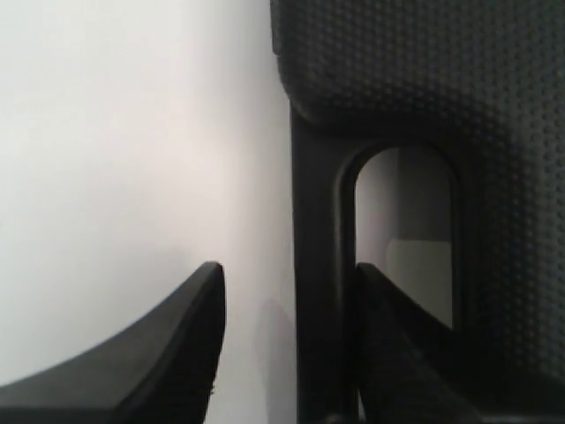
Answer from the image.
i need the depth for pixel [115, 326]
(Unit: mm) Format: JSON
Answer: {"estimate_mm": 165}
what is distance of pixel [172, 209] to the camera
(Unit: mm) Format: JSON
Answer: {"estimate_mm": 160}
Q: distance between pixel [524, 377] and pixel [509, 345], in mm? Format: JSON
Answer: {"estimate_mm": 27}
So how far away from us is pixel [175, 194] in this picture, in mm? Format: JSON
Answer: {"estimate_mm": 160}
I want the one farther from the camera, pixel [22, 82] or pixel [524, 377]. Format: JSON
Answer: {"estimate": "pixel [22, 82]"}
